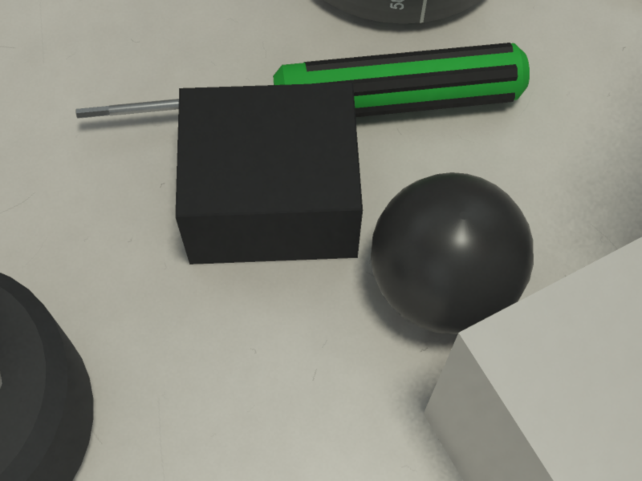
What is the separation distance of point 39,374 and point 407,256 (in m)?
0.09

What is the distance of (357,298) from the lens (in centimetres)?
24.8

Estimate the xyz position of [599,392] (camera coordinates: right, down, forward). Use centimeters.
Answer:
(5.5, 3.0, 17.2)

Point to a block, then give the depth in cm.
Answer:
(268, 173), 23.1 cm

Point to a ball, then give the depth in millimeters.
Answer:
[451, 252], 210 millimeters

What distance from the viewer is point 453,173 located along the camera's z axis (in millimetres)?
226

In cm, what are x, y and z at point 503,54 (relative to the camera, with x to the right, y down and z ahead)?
(5.6, -5.7, 26.4)

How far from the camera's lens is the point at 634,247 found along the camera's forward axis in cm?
18.6

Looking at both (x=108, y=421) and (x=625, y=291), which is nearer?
(x=625, y=291)

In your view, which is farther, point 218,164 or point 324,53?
point 324,53

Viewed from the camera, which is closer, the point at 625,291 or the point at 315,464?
the point at 625,291

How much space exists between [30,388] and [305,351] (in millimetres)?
75

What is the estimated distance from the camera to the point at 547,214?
26.1 cm

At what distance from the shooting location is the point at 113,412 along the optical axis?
0.23m

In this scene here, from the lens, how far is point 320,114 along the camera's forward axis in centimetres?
24.0

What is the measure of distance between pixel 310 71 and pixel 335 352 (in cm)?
8.5

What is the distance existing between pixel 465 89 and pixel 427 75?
1.3 centimetres

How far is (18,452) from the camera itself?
0.19 metres

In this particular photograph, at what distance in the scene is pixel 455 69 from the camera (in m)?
0.26
